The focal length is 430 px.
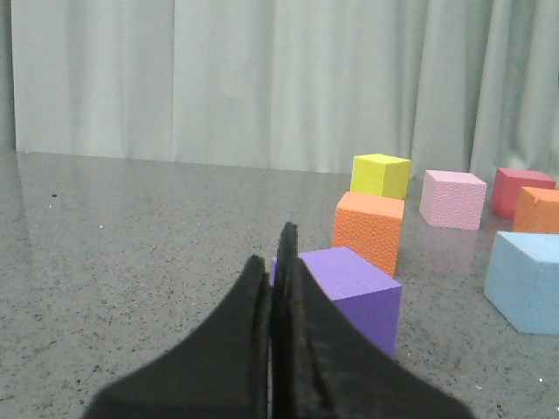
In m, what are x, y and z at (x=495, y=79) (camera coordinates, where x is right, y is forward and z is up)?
(0.367, 0.736, 0.188)

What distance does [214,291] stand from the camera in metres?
0.35

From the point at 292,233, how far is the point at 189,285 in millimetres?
254

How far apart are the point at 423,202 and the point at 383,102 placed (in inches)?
9.72

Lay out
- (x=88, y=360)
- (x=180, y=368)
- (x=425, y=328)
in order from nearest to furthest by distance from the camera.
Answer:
1. (x=180, y=368)
2. (x=88, y=360)
3. (x=425, y=328)

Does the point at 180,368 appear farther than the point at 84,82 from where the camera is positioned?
No

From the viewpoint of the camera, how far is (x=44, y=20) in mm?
745

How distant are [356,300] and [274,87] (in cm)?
57.7

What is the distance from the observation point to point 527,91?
0.75 m

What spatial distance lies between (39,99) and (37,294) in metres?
0.57

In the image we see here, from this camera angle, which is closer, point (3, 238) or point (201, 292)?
point (201, 292)

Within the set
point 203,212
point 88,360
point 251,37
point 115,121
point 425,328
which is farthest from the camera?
point 115,121

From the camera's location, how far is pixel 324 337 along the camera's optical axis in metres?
0.08

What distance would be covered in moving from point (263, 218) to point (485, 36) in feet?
1.70

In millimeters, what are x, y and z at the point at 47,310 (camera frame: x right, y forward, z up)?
(-168, 312, -87)

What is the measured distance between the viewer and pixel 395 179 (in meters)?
0.63

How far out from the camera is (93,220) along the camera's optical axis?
19.25 inches

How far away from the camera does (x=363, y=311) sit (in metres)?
0.25

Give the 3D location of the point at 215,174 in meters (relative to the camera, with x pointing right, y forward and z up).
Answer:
(-0.111, 0.734, 0.027)

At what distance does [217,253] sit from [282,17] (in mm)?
472

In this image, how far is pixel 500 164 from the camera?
794mm

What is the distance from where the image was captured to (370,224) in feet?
1.26
